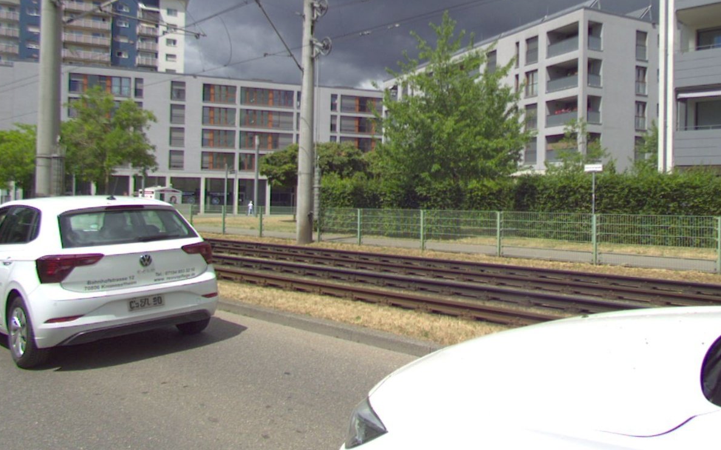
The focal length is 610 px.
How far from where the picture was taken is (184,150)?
76688 mm

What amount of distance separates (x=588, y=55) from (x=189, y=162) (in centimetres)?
5083

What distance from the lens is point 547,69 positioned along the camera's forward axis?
157 feet

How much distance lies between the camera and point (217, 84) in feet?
254

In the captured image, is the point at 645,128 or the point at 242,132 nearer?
the point at 645,128

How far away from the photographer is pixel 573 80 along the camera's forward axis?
44985 millimetres

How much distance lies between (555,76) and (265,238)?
114 feet

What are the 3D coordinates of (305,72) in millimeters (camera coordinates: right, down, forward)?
(-1747, -4752, 19371)

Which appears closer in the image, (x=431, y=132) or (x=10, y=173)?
(x=431, y=132)

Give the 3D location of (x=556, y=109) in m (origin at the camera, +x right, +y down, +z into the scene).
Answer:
(16.11, -9.25, 48.37)

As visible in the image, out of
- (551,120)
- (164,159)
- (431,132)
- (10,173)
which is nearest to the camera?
(431,132)

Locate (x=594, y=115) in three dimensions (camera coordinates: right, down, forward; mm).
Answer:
(17892, -8108, 44639)

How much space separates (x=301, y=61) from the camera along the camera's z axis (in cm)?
1940

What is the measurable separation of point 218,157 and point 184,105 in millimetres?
7426

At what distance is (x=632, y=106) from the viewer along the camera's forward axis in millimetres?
46015

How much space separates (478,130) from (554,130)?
30.8 meters

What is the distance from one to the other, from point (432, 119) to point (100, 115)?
32.6 meters

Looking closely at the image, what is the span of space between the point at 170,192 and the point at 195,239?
210 feet

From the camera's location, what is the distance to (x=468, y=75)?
21416mm

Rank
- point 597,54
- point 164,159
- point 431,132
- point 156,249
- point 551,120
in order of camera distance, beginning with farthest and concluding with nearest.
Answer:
1. point 164,159
2. point 551,120
3. point 597,54
4. point 431,132
5. point 156,249

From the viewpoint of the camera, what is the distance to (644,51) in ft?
153

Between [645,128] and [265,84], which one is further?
[265,84]

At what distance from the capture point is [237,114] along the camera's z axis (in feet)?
257
